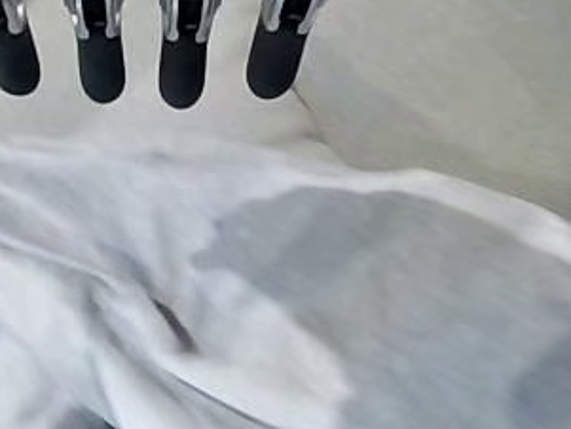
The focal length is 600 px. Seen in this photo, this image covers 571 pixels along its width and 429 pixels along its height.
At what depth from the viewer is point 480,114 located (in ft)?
1.301

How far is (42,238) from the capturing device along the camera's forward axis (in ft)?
0.614

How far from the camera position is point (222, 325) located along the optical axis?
0.174 metres

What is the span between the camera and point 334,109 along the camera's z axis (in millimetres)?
394

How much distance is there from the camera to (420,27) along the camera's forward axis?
402 mm

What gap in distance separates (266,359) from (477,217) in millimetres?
68

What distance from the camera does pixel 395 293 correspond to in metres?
0.175

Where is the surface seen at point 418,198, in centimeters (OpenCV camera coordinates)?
(3.6, -0.5, 18.2)

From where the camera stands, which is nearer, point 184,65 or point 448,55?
point 184,65

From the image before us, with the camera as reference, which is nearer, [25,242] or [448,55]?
[25,242]

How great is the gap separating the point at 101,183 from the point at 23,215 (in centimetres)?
3.0

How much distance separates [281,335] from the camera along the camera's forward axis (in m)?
0.172

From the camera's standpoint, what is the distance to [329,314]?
17.4cm

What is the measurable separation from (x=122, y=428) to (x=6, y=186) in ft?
0.300

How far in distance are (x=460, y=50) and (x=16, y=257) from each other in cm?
31.0

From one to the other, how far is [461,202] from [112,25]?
10.6 centimetres

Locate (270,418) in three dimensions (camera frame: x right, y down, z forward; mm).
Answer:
(-4, 54, 163)

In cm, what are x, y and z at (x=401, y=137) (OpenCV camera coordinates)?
(6.8, -4.7, 39.4)

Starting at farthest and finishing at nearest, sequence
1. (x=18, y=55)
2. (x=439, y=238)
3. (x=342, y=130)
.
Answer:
(x=342, y=130)
(x=439, y=238)
(x=18, y=55)

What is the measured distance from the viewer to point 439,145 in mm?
394

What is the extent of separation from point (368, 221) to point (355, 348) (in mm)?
36

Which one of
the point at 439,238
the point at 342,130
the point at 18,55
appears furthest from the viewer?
the point at 342,130

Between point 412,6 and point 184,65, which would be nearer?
point 184,65
